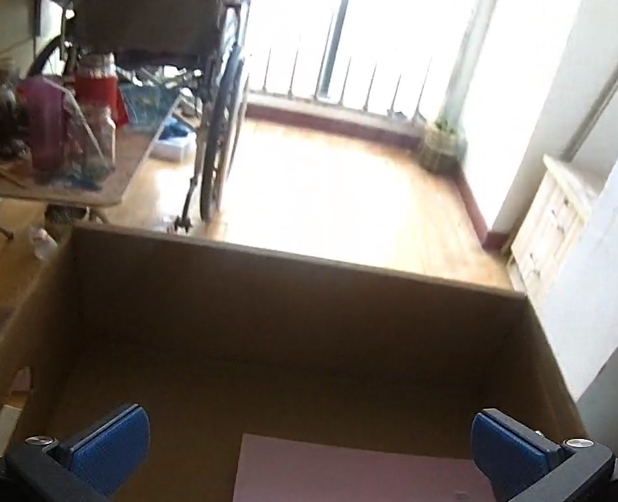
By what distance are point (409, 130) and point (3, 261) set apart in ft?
5.61

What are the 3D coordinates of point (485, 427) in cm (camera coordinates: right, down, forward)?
(4.8, 4.7, 12.4)

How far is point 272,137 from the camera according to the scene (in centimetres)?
208.1

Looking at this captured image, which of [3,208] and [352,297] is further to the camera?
[3,208]

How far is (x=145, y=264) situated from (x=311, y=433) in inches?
6.89

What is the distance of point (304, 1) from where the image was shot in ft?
6.37

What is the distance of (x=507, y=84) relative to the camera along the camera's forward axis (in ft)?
5.51

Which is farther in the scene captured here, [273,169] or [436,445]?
[273,169]

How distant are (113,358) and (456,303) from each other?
27.5 cm

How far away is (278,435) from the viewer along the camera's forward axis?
35.3 cm

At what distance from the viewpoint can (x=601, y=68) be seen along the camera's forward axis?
1285 mm

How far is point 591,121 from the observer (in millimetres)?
1385

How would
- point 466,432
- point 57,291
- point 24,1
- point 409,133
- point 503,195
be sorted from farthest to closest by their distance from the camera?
point 409,133 → point 503,195 → point 24,1 → point 466,432 → point 57,291

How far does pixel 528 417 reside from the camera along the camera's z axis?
1.111ft

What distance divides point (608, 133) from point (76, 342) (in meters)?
1.58

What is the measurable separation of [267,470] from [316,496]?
0.127 feet

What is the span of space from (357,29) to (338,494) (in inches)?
80.47

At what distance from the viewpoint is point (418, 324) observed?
0.38 metres

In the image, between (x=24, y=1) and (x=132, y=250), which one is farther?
(x=24, y=1)

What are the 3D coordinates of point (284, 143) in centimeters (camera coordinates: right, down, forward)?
(-10.1, -45.0, 206.1)

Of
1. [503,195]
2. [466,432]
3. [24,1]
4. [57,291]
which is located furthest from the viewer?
[503,195]

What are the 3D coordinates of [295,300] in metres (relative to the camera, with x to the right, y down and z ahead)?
(-0.010, 0.036, 0.368)

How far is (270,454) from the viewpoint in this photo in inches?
13.27
